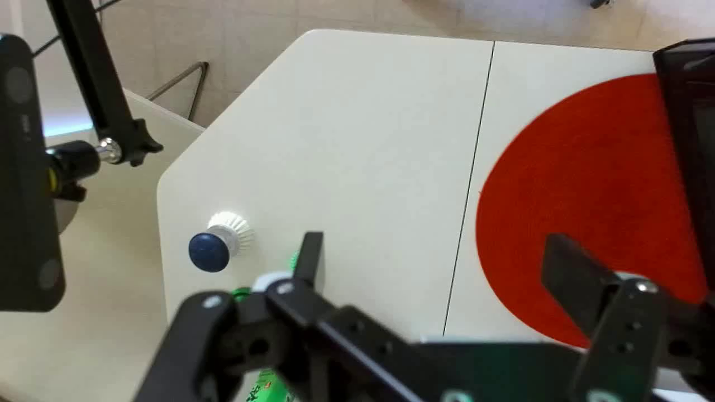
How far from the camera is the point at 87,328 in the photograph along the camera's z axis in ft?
2.708

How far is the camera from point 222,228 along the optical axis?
0.583 m

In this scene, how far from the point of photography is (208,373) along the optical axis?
0.085m

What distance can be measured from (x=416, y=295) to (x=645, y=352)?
525 mm

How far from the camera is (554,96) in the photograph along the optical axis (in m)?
0.483

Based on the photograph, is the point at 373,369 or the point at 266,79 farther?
the point at 266,79

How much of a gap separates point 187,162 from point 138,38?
125.9 centimetres

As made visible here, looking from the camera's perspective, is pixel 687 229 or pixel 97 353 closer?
pixel 687 229

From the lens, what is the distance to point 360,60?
0.510m

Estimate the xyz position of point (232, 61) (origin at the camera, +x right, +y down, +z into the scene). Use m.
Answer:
(-0.470, -0.522, 1.520)

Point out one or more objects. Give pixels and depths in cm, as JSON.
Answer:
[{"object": "blue-handled brush", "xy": [217, 246], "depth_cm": 54.2}, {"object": "white countertop", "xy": [358, 168], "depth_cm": 55.4}]

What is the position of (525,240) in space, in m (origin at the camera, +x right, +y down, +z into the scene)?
(0.220, 0.051, 0.542)

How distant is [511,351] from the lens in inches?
3.68

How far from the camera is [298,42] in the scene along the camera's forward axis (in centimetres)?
51.5

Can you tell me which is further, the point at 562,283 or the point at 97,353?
the point at 97,353

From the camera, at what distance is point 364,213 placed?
573 mm

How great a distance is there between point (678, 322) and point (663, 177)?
472 mm

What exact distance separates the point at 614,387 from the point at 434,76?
47.0 centimetres
